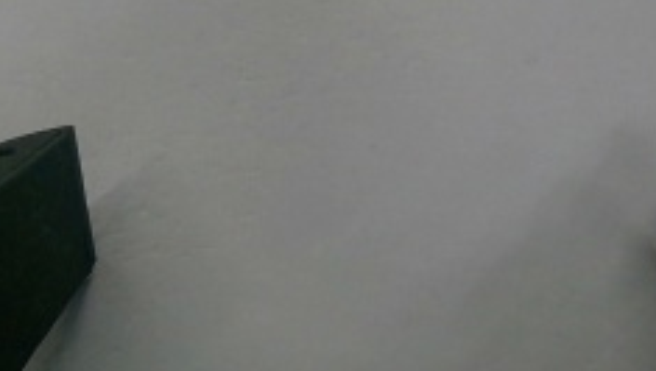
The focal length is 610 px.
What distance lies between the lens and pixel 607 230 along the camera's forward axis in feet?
0.34

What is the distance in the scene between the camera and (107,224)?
102 millimetres

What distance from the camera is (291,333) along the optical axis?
9.5 centimetres

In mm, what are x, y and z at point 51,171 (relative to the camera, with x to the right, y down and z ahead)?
(-36, -2, 79)

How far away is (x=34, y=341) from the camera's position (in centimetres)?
7.6

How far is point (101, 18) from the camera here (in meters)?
0.12

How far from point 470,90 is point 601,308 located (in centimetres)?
4.4

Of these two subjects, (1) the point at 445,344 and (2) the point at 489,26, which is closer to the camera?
(1) the point at 445,344

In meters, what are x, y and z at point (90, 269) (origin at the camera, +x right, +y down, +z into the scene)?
(-0.038, 0.013, 0.098)

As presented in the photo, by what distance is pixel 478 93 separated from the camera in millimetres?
112

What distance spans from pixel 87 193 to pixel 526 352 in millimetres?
77

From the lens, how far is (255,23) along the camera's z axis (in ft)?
0.39

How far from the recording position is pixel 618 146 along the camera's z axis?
0.11 m

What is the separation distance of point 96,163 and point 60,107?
0.54 inches

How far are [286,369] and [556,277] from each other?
4.6 cm

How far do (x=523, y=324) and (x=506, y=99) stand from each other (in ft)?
0.14

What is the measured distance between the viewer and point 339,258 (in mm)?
100

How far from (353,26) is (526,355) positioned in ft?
0.22

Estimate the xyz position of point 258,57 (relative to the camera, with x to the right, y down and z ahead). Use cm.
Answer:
(-1.3, -2.4, 11.5)

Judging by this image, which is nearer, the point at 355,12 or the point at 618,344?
the point at 618,344
